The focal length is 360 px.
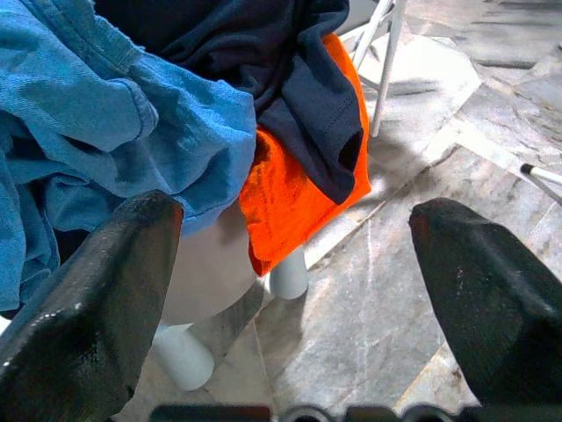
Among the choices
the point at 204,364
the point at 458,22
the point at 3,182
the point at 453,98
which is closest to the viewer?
the point at 3,182

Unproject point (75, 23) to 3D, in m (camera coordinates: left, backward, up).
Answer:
(0.078, -0.132, 0.069)

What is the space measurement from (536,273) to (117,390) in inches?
3.13

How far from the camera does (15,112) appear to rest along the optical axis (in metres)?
0.124

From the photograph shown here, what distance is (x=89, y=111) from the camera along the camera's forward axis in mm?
134

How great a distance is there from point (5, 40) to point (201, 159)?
0.089 meters

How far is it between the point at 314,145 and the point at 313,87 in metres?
0.035

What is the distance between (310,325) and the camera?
0.730 meters

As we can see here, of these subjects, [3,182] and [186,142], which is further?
[186,142]

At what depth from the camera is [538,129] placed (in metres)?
1.073

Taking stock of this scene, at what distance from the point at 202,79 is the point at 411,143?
0.953m

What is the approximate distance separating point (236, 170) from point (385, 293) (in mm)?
668

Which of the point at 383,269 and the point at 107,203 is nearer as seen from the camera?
the point at 107,203

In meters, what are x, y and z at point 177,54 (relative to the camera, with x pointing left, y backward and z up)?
(0.058, -0.195, 0.085)

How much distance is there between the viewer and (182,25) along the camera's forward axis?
7.51 inches

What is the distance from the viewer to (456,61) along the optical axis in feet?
4.118

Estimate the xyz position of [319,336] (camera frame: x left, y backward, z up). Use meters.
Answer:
(-0.075, -0.718, -0.260)

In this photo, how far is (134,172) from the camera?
0.174 meters

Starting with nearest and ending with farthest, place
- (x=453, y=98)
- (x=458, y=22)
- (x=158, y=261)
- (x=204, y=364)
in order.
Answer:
(x=158, y=261) → (x=204, y=364) → (x=453, y=98) → (x=458, y=22)

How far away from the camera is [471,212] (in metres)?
0.087

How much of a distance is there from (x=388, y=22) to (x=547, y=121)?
74.2cm

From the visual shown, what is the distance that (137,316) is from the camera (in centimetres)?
7.2

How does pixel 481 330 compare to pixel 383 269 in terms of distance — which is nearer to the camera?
pixel 481 330
